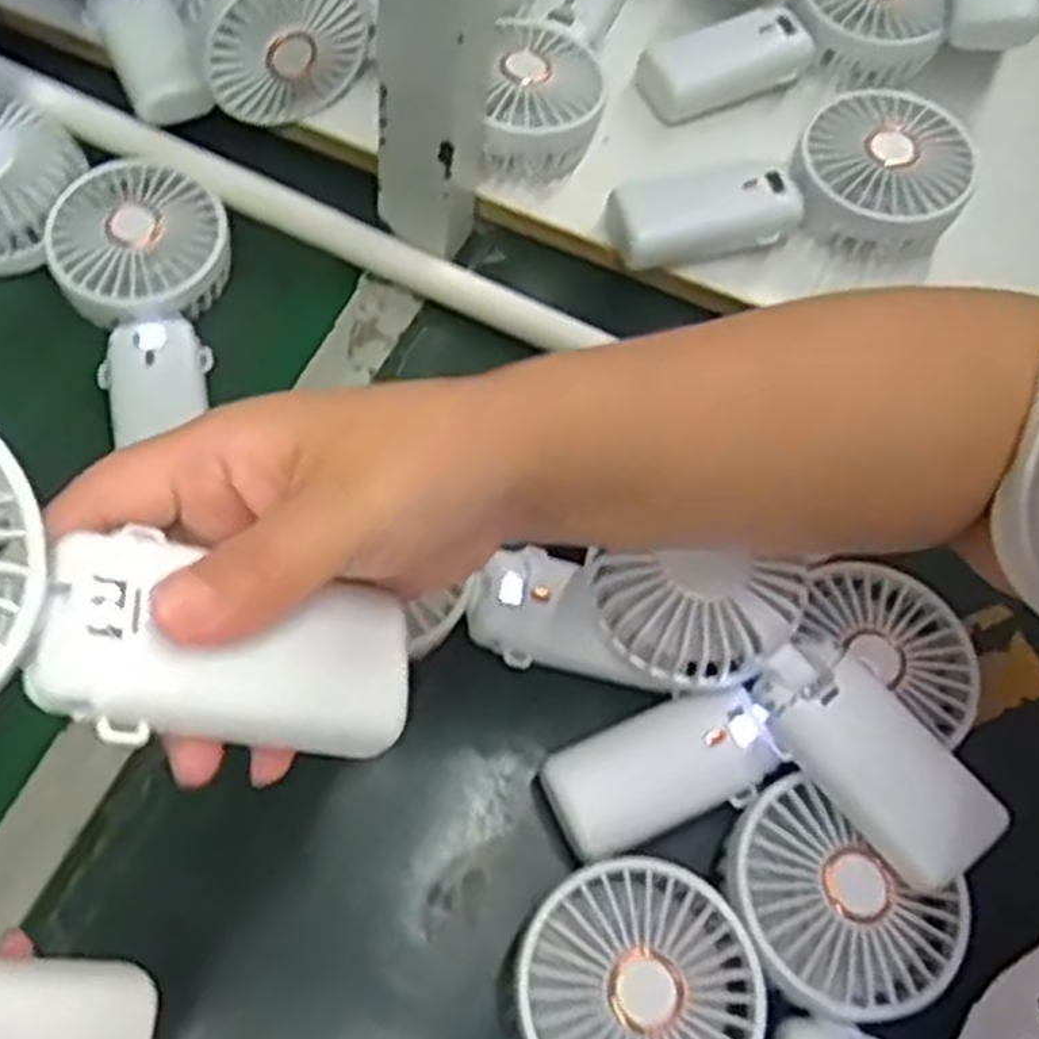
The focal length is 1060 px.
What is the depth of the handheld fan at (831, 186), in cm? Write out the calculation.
Edge pixels: (610, 196), (974, 177)
Physical size ~ 18.9 cm
Apparent size = sqrt((974 - 610)**2 + (196 - 177)**2) = 364 px
Distance from the camera = focal length * physical size / apparent size = 1060 * 18.9 / 364 = 55.0 cm
